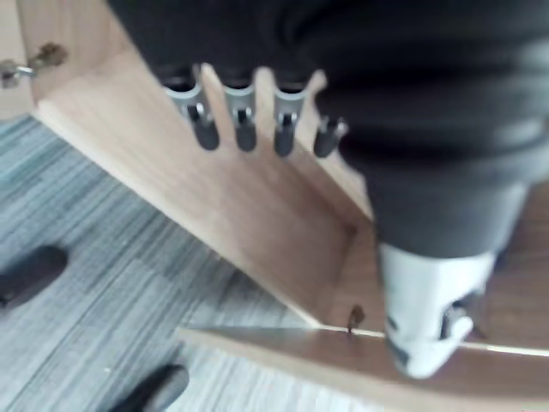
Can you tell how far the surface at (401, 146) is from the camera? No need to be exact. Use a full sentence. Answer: The camera is separated from the surface at (401, 146) by 5 cm.
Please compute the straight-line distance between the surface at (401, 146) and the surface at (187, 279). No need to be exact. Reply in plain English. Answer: Straight-line distance, the surface at (401, 146) to the surface at (187, 279): 65 cm.
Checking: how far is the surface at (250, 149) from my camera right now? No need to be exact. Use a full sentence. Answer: By my estimate, the surface at (250, 149) is 17 cm from the camera.
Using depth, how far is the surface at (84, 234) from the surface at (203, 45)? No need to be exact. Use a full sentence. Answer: Between the surface at (84, 234) and the surface at (203, 45), the distance is 59 cm.
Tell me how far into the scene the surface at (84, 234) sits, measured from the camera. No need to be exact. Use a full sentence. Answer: Looking through the camera, the surface at (84, 234) is about 51 cm away.
